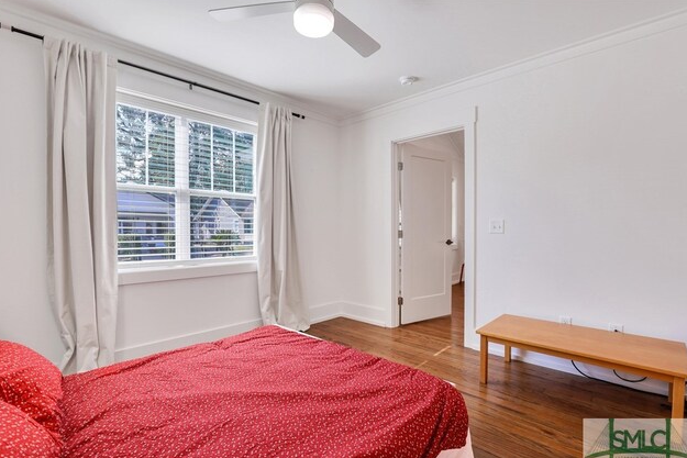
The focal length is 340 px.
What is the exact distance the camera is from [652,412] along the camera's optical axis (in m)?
2.11

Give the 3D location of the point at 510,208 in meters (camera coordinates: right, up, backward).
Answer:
(1.48, 0.19, -3.00)

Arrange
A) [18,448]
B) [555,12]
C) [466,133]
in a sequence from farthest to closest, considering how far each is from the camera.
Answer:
[466,133], [555,12], [18,448]

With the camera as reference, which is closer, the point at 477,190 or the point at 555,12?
the point at 555,12

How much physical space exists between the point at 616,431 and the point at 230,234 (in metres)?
3.34

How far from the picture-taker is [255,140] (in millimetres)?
3638

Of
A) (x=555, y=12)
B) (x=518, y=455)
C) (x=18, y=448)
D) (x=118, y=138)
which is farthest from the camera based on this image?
(x=118, y=138)

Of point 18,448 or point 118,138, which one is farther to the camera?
point 118,138

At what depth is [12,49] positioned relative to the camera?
2266 millimetres

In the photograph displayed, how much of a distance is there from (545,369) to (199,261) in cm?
318

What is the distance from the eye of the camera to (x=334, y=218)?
4439 mm

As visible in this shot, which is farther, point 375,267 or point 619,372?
point 375,267

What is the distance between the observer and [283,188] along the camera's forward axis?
3.68 meters

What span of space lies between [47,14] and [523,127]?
3664mm

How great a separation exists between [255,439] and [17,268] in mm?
2285

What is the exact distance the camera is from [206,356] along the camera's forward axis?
5.80ft

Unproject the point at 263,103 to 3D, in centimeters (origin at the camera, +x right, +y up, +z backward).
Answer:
(-85, 133, -360)

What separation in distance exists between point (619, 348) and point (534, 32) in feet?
7.37

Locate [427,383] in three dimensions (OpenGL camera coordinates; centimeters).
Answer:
(36, -67, -147)

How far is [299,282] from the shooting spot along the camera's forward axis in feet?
12.6

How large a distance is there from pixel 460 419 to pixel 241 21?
8.79ft

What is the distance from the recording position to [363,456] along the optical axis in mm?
1015

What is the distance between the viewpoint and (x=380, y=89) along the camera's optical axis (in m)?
3.50
